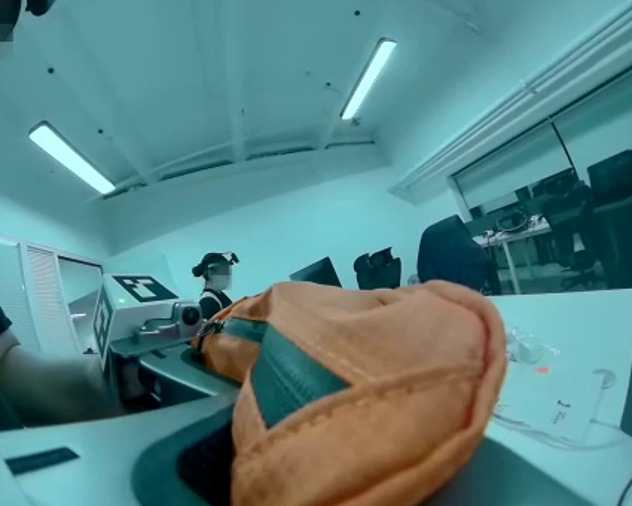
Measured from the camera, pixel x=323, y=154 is 3.62 metres away.
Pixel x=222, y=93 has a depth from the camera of 2.14 metres.
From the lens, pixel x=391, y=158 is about 3.79 metres away.
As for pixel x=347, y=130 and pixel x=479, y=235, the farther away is pixel x=347, y=130.
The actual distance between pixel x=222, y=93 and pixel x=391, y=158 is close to 2.86 metres.
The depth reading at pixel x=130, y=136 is 1.95 metres.
